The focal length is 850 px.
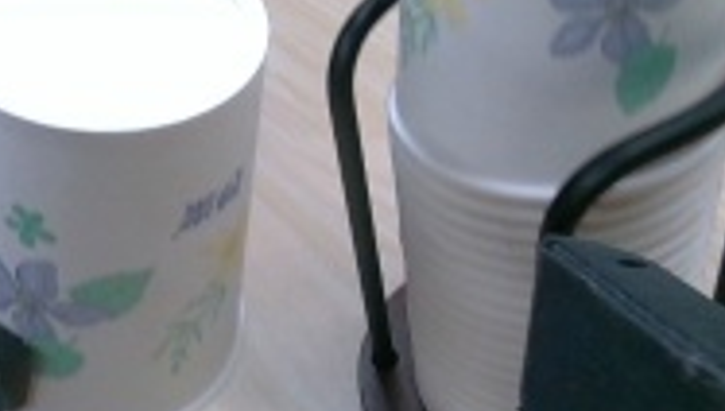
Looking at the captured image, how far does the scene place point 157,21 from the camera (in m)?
0.13

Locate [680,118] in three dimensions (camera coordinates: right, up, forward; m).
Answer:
(0.053, 0.015, 0.161)

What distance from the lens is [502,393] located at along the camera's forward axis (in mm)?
224

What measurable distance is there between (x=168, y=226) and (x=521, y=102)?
7.6 cm

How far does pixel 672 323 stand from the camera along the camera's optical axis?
3.30 inches

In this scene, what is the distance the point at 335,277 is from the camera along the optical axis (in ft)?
1.05

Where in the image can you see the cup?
(102, 180)

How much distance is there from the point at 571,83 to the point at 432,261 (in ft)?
0.20

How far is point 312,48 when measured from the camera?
17.23 inches

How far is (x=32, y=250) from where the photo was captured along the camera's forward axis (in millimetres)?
125

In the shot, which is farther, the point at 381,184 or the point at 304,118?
the point at 304,118

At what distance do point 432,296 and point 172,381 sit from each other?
0.09 m

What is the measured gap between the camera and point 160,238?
0.13m

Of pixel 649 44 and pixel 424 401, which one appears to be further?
pixel 424 401

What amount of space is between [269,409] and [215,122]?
17.7 cm

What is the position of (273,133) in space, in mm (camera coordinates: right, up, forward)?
(-42, 33, 389)

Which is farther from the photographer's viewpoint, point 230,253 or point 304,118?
point 304,118

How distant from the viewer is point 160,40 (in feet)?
0.42
